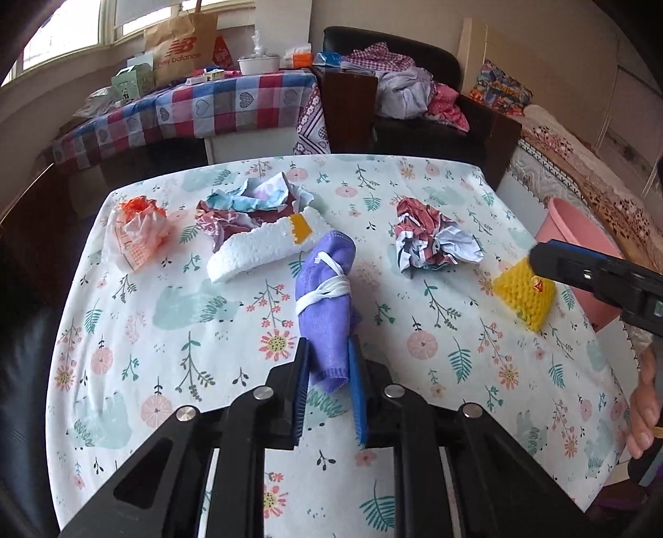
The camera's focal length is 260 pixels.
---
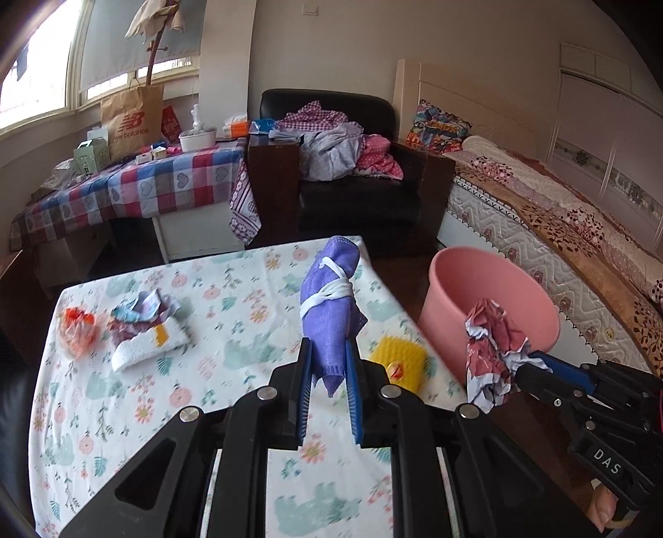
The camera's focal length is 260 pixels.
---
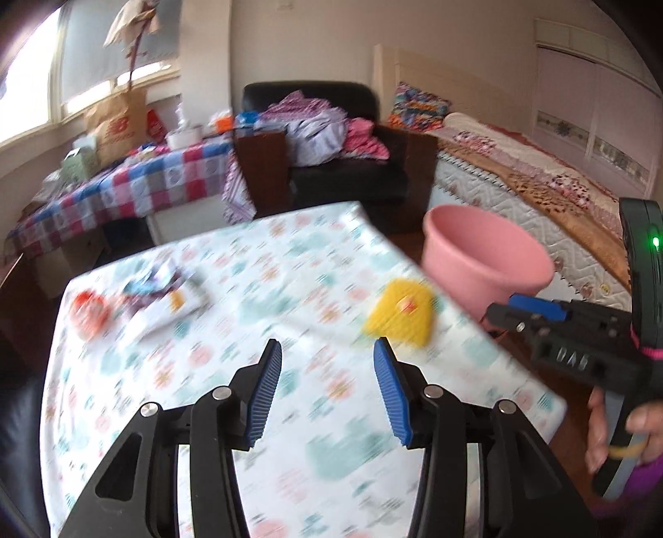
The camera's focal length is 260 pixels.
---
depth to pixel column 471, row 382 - 19.1 cm
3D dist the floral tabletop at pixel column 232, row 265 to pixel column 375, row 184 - 89.4 cm
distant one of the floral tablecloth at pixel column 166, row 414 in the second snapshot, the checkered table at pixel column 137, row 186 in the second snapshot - The checkered table
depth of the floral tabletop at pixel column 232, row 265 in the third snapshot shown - 31.4 cm
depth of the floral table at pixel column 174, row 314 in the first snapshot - 15.0 cm
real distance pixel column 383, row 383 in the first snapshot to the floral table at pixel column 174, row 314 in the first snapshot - 14.1 cm
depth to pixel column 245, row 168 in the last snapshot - 82.0 cm
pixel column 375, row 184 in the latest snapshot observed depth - 104.4 cm
